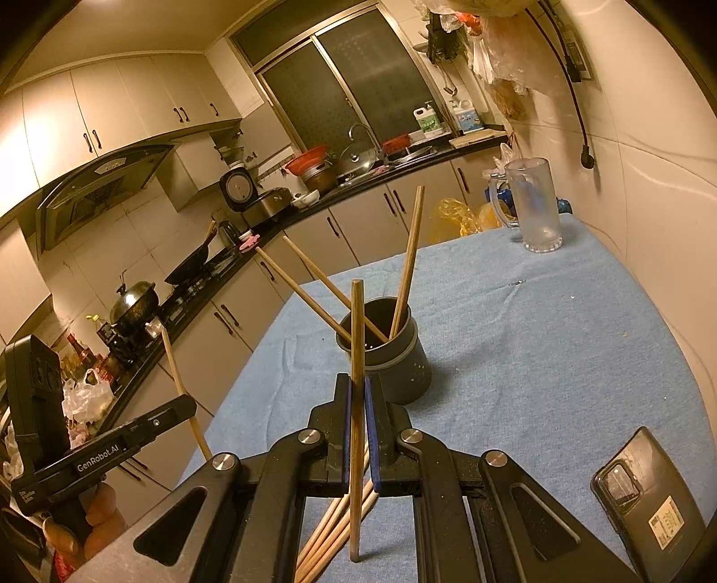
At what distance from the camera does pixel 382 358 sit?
0.835ft

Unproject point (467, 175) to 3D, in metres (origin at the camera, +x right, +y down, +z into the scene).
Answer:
(0.584, -0.683, 1.191)

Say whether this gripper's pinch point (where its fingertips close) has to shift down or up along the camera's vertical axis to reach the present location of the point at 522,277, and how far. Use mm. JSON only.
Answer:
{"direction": "up", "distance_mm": 85}

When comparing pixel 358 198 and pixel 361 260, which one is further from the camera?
pixel 361 260

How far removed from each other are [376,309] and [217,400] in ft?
3.349

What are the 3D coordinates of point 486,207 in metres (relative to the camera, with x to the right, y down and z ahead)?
(0.450, -0.344, 0.802)

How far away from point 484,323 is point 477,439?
164 mm

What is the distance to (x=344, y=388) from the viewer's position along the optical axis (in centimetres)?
10.9

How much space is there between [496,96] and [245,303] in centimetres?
143.9

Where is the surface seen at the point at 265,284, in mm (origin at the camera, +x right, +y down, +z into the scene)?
(-475, -141, 1459)

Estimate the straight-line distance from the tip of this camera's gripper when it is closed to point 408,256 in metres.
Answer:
0.162

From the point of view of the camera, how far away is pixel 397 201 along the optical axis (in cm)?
139.4

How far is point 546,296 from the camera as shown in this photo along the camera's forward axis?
0.309 m

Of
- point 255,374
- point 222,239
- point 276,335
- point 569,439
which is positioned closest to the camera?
point 569,439

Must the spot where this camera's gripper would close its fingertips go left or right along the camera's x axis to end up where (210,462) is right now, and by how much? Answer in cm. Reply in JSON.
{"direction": "left", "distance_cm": 4.3}

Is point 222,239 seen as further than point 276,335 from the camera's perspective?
Yes

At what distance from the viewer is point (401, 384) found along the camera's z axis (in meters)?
0.278

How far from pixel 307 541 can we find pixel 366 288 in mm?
457

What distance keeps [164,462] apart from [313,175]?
1.835 m

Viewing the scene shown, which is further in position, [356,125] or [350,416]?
[356,125]

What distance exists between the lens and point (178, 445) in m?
0.815

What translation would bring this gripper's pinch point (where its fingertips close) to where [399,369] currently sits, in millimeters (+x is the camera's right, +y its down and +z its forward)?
(45, 23, 138)

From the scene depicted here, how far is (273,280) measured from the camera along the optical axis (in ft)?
4.982

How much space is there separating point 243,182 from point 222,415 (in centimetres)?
173.3

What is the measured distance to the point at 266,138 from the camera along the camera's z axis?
5.827 ft

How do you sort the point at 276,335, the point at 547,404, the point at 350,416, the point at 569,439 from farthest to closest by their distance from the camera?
the point at 276,335, the point at 547,404, the point at 569,439, the point at 350,416

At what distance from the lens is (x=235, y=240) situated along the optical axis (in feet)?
5.819
